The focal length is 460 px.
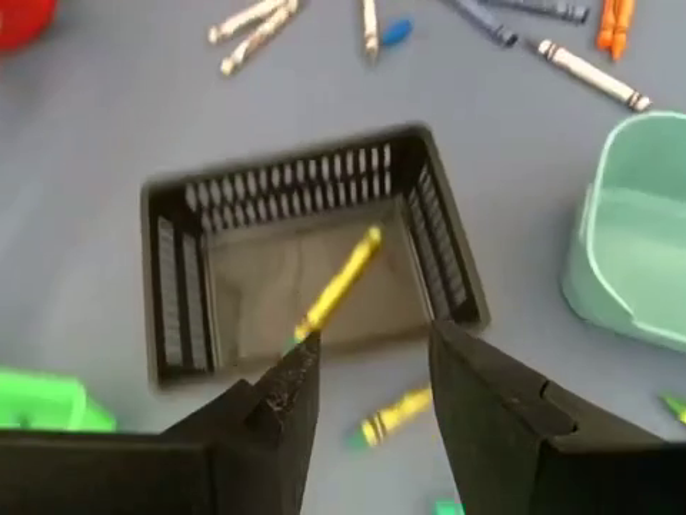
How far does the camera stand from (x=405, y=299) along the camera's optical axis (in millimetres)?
266

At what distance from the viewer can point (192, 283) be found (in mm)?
259

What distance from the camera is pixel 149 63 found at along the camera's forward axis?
0.34m

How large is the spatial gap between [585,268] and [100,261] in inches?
10.81

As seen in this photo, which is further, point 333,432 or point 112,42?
point 112,42

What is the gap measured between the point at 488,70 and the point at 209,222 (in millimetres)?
212

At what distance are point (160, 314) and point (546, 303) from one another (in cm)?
20.6

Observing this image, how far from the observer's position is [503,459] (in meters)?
0.07

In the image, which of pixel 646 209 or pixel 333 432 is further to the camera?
pixel 646 209

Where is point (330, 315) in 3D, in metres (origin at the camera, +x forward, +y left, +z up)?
(0.265, 0.007, -0.033)

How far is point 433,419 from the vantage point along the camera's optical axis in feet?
0.80

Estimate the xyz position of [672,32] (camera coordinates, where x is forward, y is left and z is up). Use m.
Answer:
(0.321, -0.221, 0.151)

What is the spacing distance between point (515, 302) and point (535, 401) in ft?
0.68

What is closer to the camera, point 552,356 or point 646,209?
point 552,356

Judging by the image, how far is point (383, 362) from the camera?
25.6 cm

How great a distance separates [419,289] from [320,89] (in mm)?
158

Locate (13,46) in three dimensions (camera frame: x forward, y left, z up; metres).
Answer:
(0.349, 0.259, 0.165)

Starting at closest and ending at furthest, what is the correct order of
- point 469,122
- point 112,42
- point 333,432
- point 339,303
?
point 333,432 < point 339,303 < point 469,122 < point 112,42

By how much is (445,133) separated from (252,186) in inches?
5.21

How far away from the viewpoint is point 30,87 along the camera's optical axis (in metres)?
0.34

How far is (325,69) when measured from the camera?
1.078 ft

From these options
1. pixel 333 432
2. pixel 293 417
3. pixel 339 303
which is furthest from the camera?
pixel 339 303

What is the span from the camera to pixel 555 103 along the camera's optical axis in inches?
12.09
